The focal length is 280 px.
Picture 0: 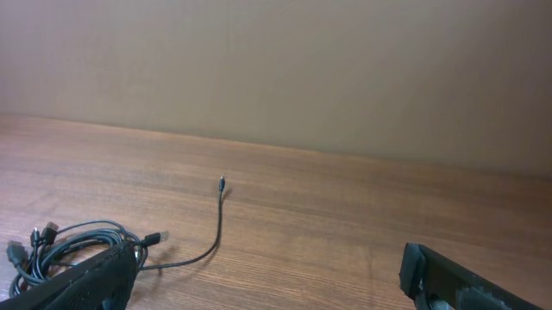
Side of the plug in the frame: left.
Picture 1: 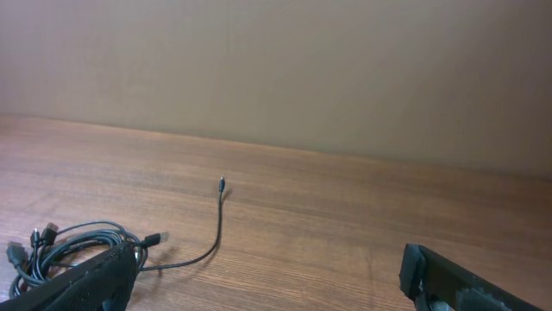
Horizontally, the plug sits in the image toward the left.
